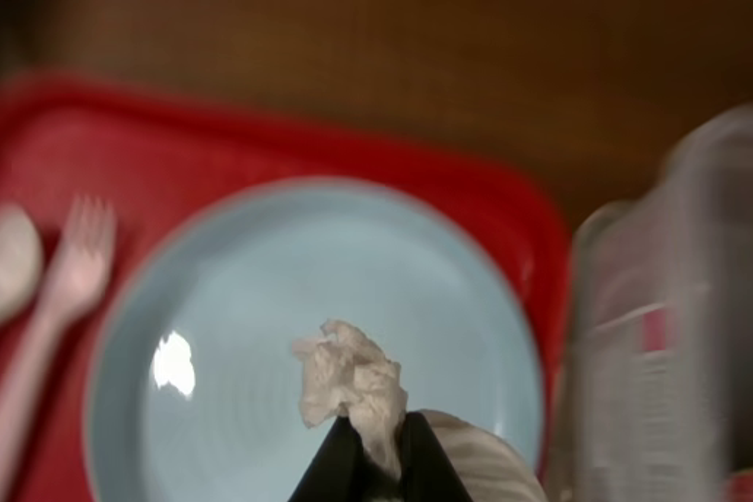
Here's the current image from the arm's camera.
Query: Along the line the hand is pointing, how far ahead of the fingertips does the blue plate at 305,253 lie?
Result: 5.0 inches more.
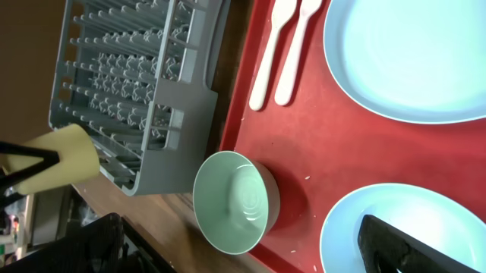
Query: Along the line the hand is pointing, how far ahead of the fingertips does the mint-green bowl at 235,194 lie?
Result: 7.9 inches more.
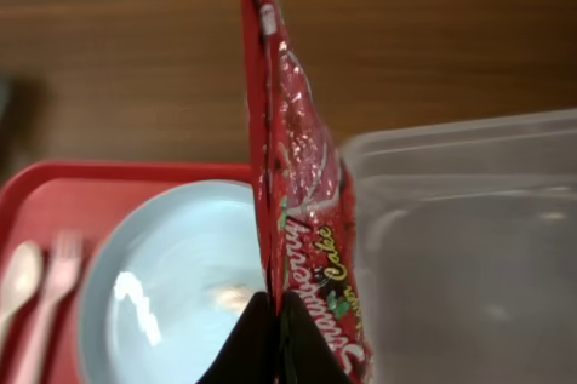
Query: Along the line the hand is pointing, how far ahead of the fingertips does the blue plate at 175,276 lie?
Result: 6.1 inches more.
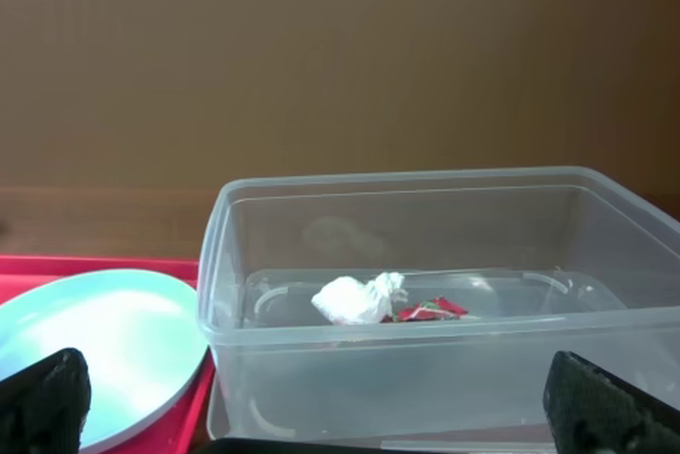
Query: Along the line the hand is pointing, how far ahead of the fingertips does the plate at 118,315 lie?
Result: 9.4 inches more.
